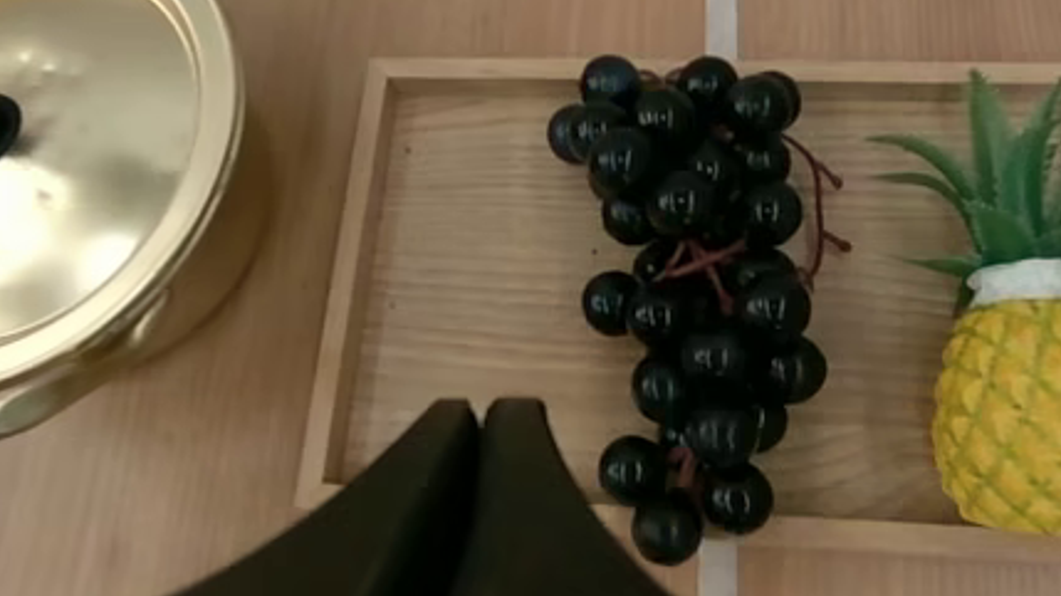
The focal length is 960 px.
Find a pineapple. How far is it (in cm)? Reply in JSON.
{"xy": [1044, 429], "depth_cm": 24.3}
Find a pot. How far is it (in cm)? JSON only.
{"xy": [33, 164], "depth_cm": 29.7}
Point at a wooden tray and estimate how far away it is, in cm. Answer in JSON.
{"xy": [473, 243], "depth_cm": 34.2}
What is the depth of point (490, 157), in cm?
35.4
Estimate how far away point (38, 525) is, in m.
0.33
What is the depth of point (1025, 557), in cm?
27.1
